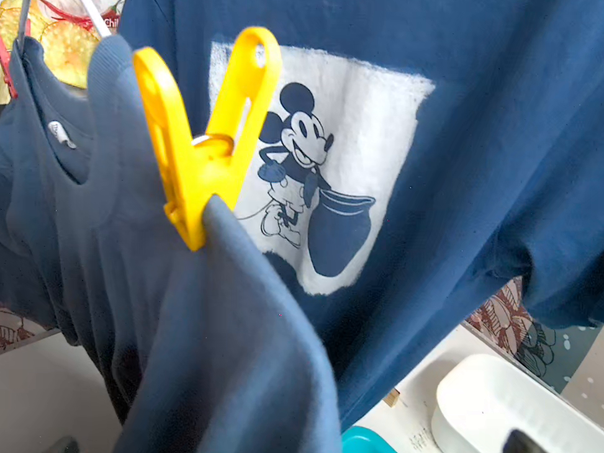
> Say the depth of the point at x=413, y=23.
approximately 26.5 cm
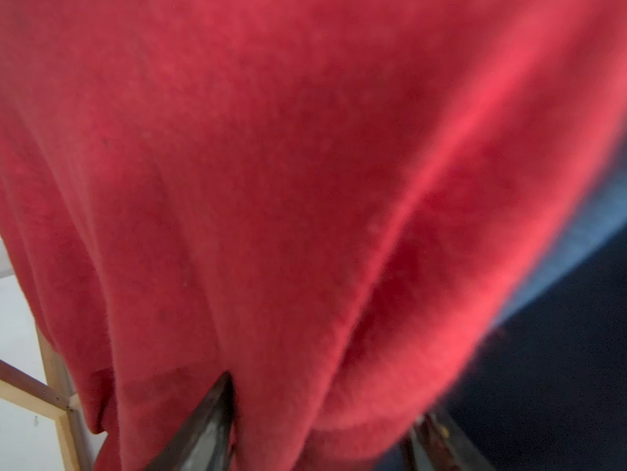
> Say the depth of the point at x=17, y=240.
approximately 15.9 cm
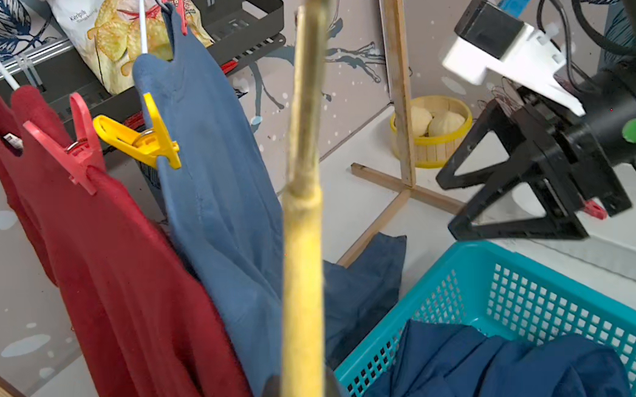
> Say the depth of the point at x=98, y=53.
approximately 47.5 cm
